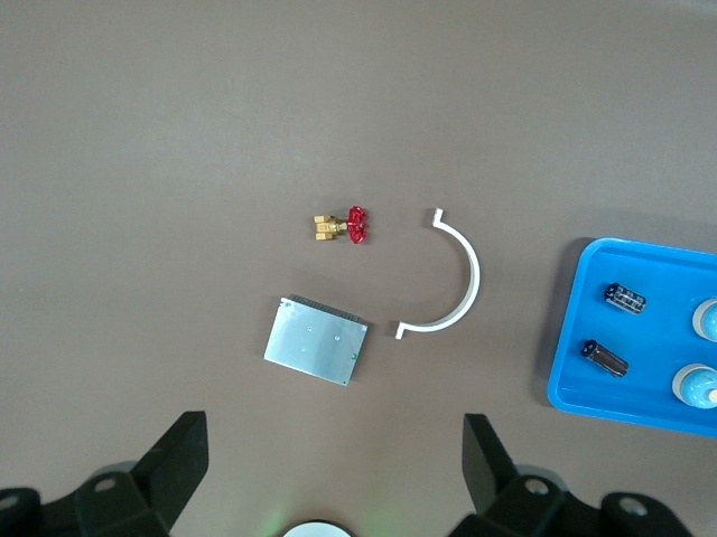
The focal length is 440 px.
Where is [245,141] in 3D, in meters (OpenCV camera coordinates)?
(-0.167, -0.190, 0.624)

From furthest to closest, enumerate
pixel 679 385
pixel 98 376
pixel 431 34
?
1. pixel 98 376
2. pixel 679 385
3. pixel 431 34

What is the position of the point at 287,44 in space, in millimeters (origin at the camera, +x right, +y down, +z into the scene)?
(-104, -319, 600)

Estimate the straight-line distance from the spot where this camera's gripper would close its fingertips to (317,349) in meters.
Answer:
0.474

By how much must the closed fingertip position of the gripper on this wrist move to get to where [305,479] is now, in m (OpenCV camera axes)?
(-0.083, 0.276, 0.543)

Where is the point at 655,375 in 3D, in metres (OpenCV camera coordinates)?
(0.447, 0.156, 0.655)

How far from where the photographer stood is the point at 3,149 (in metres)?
0.639

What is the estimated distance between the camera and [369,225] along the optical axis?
63.6cm

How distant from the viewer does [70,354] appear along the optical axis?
68.8 cm

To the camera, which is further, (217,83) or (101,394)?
(101,394)

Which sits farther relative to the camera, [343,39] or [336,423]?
[336,423]

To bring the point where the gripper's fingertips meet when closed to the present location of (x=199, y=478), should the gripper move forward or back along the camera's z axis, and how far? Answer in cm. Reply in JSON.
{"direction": "back", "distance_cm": 2.1}

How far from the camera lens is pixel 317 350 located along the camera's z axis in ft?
2.077

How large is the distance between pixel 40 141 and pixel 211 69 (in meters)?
0.278

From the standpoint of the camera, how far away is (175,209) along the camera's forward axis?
644 mm

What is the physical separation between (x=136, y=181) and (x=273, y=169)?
20.8cm

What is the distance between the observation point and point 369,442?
0.693 meters

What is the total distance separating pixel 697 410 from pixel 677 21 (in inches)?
21.90

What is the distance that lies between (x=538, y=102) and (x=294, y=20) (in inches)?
14.03

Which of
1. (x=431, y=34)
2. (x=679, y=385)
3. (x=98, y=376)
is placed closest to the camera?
(x=431, y=34)

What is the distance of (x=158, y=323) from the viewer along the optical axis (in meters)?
0.675

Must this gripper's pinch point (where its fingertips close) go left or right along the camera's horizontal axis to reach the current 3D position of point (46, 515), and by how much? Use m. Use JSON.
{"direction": "left", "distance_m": 0.063}

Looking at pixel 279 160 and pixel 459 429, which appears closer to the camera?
pixel 279 160

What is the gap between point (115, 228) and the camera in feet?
2.141

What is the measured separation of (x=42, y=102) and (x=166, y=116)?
0.606ft

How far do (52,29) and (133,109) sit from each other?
0.500 ft

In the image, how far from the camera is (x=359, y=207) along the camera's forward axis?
1.981ft
